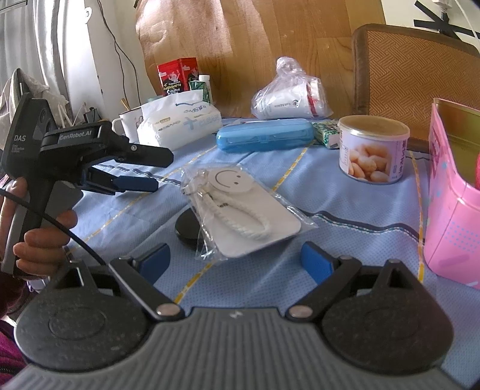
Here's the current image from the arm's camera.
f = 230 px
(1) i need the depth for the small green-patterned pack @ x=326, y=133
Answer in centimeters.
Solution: 25 centimeters
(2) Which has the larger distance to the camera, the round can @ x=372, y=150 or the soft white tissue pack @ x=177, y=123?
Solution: the soft white tissue pack
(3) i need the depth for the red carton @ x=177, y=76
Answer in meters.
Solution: 0.47 meters
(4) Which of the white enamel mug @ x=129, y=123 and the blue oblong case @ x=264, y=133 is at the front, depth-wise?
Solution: the blue oblong case
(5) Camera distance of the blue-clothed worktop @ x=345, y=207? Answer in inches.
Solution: 6 inches
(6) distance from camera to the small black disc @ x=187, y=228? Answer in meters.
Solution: 0.16 meters
